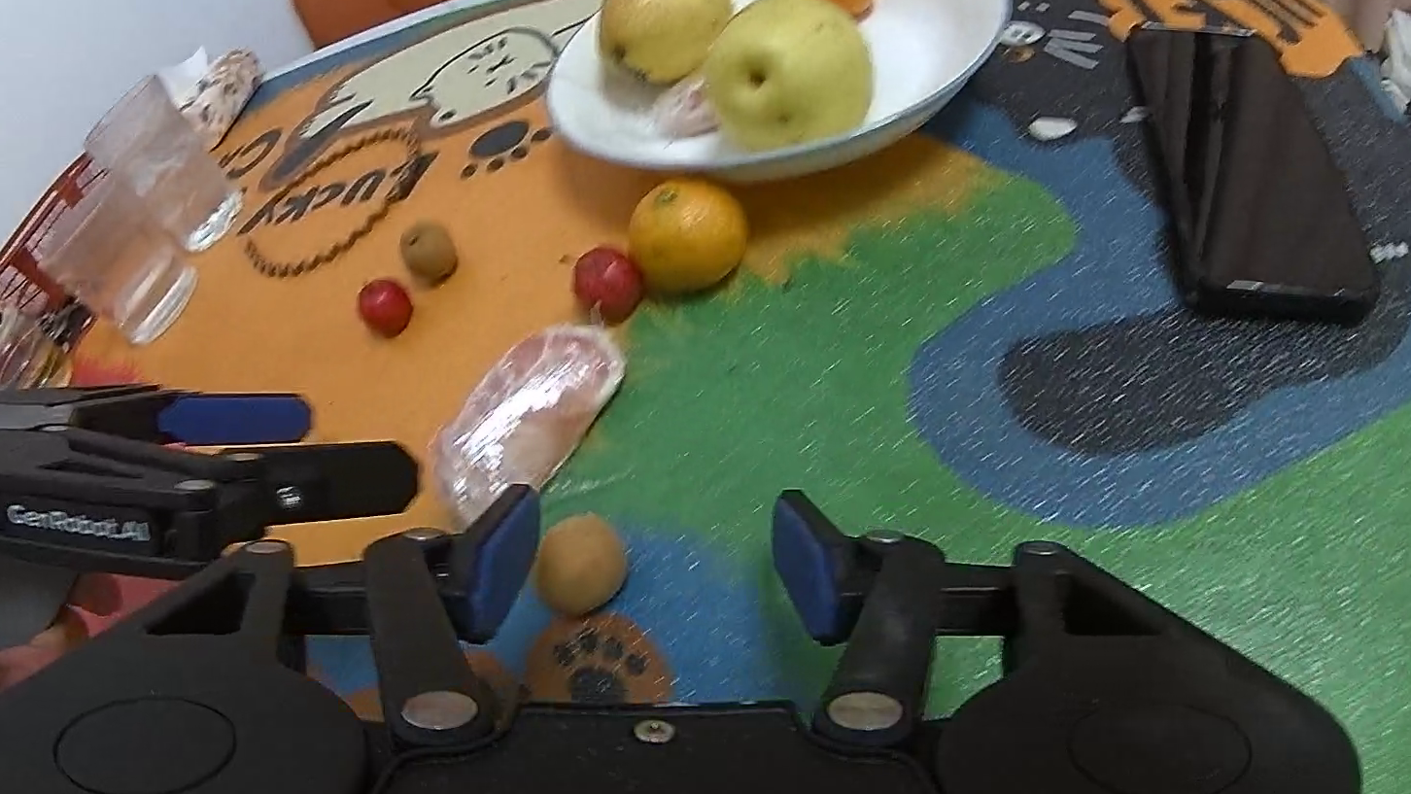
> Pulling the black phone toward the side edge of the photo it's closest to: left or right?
right
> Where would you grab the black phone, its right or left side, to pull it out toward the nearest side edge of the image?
right
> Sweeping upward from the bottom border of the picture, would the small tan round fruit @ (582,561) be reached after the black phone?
no
